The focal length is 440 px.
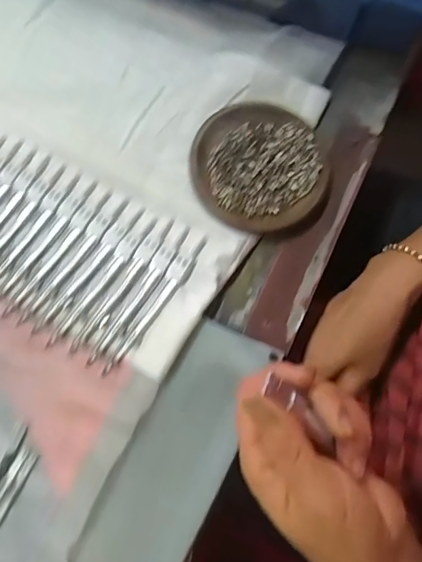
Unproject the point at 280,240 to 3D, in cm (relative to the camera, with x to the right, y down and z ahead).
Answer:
(5.7, -3.7, 36.1)

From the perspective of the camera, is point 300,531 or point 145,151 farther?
point 145,151

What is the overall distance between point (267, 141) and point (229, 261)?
0.110 m

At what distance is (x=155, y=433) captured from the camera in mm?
331

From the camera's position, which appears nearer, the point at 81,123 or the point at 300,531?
the point at 300,531

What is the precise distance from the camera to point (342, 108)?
37.2 cm

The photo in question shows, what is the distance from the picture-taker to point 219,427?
0.335 metres

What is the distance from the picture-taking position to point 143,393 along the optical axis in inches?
13.03

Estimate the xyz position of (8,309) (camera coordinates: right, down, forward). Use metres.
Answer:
(-0.166, 0.020, 0.359)

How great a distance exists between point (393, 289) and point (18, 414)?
31.3 cm

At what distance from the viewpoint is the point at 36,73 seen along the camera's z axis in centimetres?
37.8

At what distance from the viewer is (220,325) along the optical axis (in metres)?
0.354

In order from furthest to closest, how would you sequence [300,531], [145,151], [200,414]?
[145,151], [200,414], [300,531]

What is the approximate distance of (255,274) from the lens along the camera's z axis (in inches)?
14.37

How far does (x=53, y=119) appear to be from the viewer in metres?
0.374

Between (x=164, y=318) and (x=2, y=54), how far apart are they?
295 millimetres

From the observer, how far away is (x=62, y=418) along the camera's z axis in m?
0.343

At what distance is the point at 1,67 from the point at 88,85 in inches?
3.50

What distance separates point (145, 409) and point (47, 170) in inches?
8.44

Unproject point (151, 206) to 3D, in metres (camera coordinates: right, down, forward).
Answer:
(-0.051, -0.066, 0.361)

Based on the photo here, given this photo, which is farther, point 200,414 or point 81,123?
point 81,123

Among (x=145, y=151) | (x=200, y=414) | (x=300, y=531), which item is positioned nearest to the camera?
(x=300, y=531)

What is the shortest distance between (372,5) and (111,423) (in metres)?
0.379
